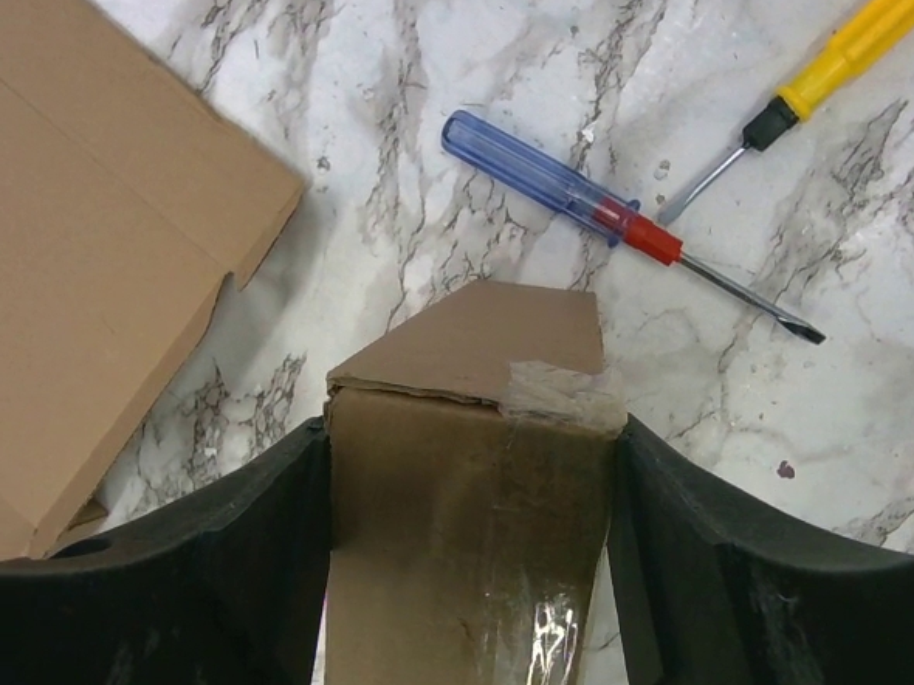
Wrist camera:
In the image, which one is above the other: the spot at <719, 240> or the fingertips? The spot at <719, 240>
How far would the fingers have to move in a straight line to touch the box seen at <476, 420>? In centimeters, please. 2.7 cm
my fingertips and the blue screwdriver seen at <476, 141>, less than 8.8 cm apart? No
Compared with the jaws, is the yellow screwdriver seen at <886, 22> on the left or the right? Right
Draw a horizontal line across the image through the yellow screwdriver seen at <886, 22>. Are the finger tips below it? Yes
